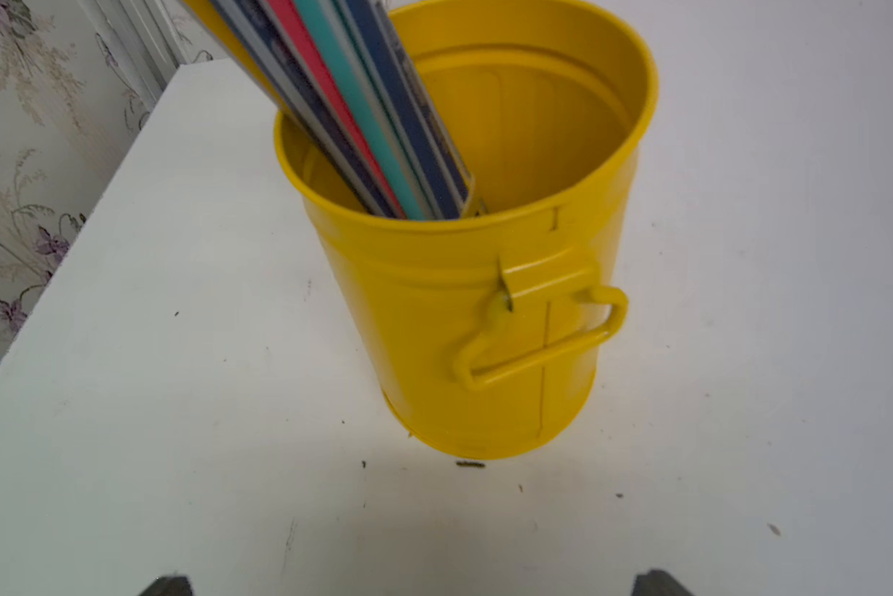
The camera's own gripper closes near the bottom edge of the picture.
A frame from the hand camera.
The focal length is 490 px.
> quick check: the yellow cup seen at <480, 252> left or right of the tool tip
Right
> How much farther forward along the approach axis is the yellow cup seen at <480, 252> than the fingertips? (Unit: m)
Approx. 0.033 meters
